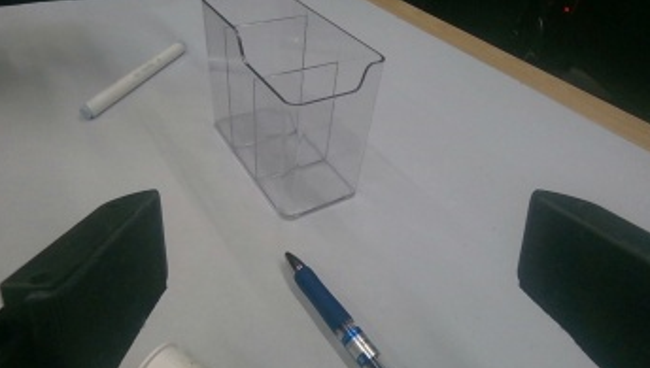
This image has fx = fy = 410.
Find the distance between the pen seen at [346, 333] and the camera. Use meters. About 0.202 meters
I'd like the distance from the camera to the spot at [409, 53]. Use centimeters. About 47.8 centimeters
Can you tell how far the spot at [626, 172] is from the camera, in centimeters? About 34.2 centimeters
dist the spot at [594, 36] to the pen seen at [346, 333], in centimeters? About 201.0 centimeters
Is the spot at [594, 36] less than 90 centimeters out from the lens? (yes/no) No
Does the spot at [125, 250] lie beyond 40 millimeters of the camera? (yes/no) Yes
